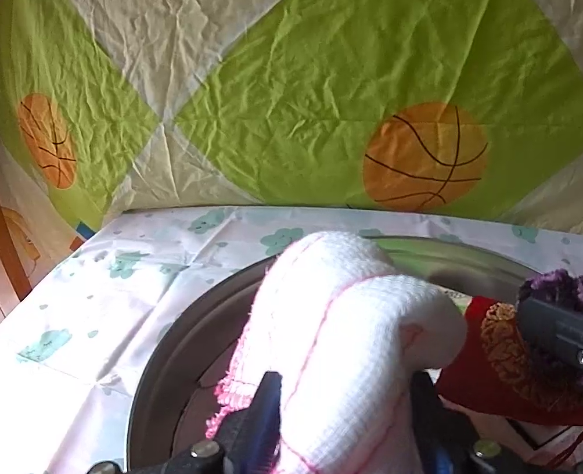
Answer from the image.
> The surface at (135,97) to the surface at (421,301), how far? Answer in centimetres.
44.1
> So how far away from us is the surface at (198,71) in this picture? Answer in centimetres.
37.6
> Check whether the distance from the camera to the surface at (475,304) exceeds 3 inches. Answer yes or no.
Yes.
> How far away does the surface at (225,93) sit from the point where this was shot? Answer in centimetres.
38.4
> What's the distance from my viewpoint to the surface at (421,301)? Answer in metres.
0.093
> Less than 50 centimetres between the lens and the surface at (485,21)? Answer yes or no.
Yes.
